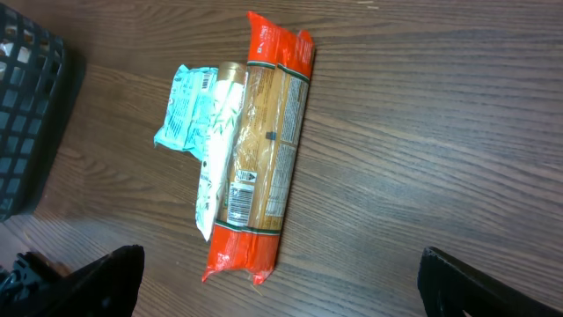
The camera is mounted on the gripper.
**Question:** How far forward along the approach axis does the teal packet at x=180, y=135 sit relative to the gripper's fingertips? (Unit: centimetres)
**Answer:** Around 28.4 cm forward.

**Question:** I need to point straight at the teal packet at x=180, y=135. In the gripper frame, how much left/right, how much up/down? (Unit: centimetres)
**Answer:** Go 13.2 cm left and 5.9 cm down.

